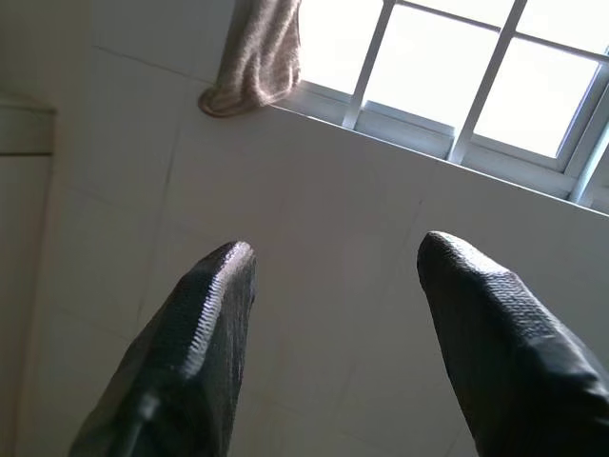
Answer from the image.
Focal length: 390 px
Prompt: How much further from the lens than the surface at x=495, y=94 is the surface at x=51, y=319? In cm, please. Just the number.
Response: 16.1

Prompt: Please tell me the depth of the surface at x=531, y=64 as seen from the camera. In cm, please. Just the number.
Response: 57.3

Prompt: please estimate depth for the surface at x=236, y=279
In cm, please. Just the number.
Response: 8.3

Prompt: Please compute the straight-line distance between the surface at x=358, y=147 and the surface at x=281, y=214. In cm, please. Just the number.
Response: 14.9

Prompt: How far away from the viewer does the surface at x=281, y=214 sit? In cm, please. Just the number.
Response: 57.8

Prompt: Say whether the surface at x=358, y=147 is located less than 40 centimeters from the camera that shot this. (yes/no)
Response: no

